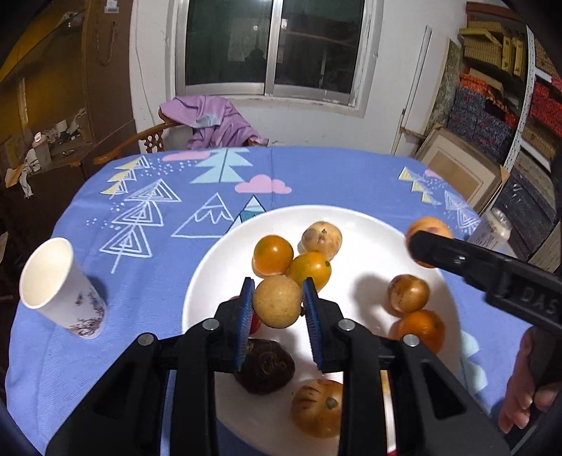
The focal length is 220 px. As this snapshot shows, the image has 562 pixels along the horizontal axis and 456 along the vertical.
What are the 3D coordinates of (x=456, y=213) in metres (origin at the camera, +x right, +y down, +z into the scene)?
(0.386, -0.039, 0.348)

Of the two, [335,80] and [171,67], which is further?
[335,80]

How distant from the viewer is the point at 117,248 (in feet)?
0.715

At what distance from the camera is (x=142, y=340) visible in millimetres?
63

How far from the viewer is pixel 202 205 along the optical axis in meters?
0.290

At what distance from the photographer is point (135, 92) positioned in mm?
830

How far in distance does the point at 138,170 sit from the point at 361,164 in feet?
1.512

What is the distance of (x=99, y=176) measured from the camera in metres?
0.326

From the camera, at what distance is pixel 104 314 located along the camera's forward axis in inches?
5.93

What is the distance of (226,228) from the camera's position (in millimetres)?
262

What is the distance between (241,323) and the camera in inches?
3.26

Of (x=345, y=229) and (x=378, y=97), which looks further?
(x=378, y=97)

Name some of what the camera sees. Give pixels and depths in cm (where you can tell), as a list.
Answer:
- white plate [211, 267]: 18.2 cm
- blue tablecloth [334, 175]: 37.8 cm
- paper cup [58, 288]
- small tan round fruit [278, 306]: 10.0 cm
- purple garment [211, 121]: 79.3 cm

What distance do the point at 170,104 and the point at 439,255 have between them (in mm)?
1039

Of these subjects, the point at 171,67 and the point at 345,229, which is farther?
the point at 171,67

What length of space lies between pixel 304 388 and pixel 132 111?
55.23 inches

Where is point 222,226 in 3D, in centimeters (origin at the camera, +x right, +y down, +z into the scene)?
(-6.9, -0.6, 26.5)

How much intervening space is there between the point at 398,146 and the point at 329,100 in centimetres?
57.8
